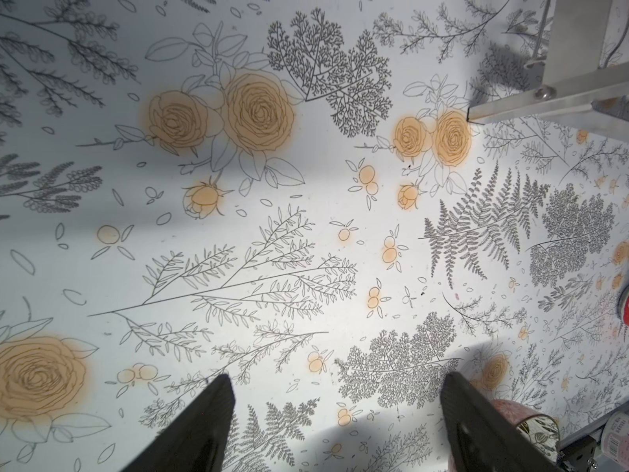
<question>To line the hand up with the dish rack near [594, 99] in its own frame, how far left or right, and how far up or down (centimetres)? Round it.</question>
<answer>14 to the right / 8 up</answer>
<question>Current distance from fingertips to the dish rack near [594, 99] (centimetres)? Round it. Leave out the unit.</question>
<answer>19</answer>
